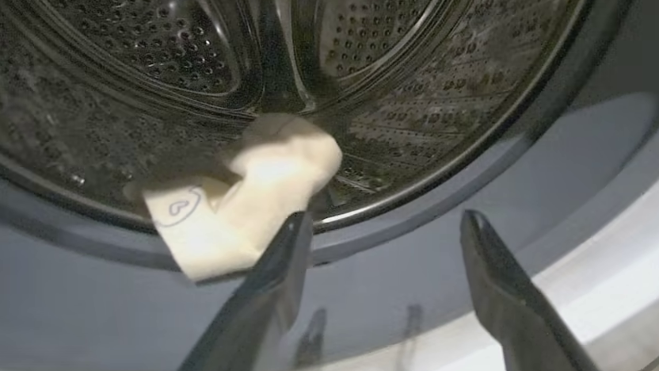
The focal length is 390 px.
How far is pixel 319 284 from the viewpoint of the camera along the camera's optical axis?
0.226 metres

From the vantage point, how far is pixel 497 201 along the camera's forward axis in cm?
19.3

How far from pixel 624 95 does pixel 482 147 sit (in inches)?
3.15

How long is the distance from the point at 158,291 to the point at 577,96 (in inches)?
8.99

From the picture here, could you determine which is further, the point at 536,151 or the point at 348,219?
the point at 348,219

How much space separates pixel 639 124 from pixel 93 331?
9.85 inches

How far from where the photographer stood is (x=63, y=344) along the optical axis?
18.5 cm

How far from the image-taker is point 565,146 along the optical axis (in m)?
0.164

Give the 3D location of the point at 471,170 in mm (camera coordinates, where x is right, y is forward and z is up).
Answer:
(80, 213, 8)

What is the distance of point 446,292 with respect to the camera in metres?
0.193

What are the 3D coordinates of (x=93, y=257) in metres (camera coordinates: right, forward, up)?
(-0.118, 0.213, -0.036)

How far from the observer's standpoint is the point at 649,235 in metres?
0.187

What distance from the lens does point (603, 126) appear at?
0.147 m

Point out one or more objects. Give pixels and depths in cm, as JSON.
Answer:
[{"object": "clothes", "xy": [238, 204], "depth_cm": 20.1}]

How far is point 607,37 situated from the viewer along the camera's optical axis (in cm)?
14.3

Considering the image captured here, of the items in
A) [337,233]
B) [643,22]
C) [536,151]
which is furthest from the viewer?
[337,233]

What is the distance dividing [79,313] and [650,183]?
10.55 inches

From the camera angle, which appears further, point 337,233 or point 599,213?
point 337,233
